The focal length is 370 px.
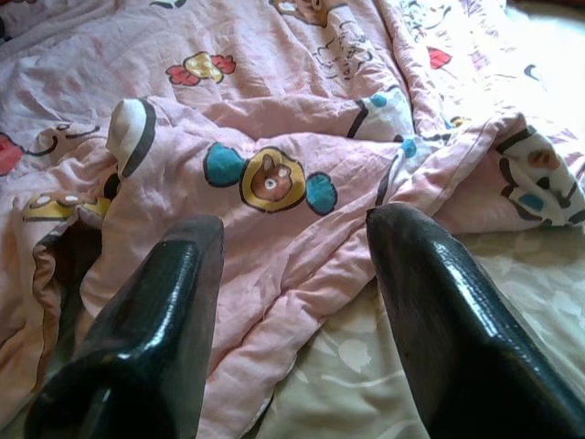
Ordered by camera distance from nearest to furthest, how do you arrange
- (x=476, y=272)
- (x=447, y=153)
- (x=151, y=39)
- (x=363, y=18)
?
(x=476, y=272) → (x=447, y=153) → (x=151, y=39) → (x=363, y=18)

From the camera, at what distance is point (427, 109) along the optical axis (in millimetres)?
501

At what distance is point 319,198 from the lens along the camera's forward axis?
0.37 meters

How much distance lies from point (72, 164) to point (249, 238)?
7.51 inches

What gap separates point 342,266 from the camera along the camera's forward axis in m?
0.33

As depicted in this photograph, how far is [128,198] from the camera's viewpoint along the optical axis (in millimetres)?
291

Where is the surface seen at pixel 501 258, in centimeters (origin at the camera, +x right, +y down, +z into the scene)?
(23.4, 4.6, 39.8)

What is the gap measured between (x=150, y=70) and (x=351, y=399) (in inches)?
19.51

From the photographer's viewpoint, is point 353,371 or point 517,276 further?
point 517,276

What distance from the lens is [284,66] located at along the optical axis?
0.58m

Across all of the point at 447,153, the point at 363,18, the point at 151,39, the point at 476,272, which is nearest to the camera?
the point at 476,272

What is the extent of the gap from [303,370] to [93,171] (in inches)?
10.50

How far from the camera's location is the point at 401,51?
60.5 centimetres

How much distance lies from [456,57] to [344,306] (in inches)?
21.40

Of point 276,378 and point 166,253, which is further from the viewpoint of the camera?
point 276,378

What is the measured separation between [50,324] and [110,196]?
11.9 centimetres

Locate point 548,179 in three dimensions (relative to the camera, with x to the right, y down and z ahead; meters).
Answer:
(0.284, -0.040, 0.393)

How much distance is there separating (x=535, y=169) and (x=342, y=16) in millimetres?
437

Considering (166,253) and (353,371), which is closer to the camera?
(166,253)

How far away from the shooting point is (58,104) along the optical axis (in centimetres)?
45.6

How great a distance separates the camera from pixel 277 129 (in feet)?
1.37

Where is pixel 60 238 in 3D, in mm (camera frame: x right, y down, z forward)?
(-177, 17, 285)

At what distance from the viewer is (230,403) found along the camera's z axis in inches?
10.88
